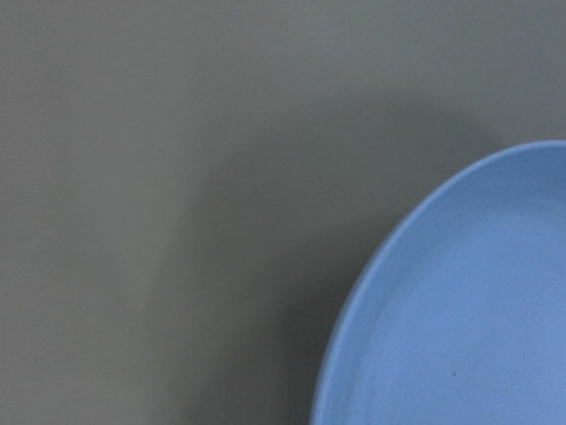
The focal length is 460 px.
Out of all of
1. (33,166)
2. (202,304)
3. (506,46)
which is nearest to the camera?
(33,166)

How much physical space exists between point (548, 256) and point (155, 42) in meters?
0.19

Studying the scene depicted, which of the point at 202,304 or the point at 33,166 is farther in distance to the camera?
the point at 202,304

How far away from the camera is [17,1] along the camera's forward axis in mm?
163

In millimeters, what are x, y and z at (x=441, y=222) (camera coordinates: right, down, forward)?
(62, 4, 183)

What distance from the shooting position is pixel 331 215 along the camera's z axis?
0.20 metres

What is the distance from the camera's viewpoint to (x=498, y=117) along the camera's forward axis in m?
0.24

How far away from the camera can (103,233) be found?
17.3 cm

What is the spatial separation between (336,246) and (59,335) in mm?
117

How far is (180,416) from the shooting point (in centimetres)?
18.2

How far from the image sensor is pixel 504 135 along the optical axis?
0.787ft

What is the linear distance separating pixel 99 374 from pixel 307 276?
9.2 centimetres

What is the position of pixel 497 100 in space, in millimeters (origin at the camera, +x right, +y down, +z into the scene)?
(110, -57, 238)

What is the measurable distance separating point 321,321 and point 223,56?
120mm

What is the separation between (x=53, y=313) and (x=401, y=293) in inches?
5.20

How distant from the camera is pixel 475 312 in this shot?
7.63 inches

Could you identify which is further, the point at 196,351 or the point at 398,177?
the point at 398,177

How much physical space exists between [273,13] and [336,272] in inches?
4.53

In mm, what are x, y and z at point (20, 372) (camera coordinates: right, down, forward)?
(-95, 58, 163)

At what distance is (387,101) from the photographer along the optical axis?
0.22 m

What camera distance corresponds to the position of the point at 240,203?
19.1 centimetres

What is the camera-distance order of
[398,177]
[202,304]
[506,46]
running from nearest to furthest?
[202,304]
[398,177]
[506,46]
